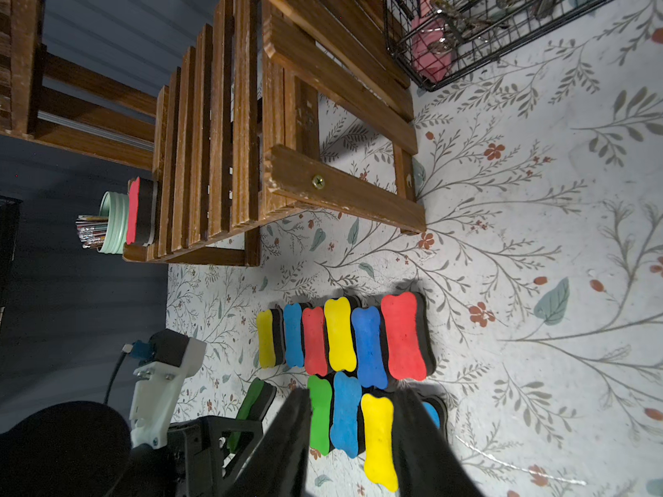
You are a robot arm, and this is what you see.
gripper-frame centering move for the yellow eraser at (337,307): 2.0 centimetres left and 10.8 centimetres down
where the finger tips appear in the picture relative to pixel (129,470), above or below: above
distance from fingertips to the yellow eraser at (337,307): 21.2 centimetres
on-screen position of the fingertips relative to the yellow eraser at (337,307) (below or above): below
